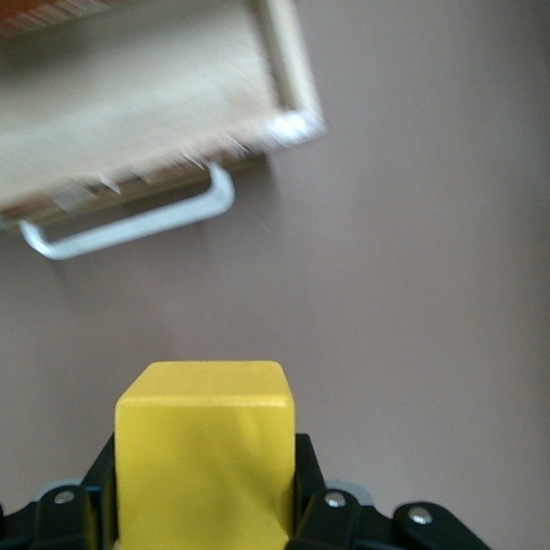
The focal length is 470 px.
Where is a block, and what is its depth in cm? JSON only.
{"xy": [203, 428], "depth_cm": 12.9}
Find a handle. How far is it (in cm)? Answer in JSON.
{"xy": [216, 200], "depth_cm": 37.1}
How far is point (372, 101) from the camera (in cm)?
52.1
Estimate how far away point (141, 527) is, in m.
0.129
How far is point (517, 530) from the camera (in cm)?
59.1
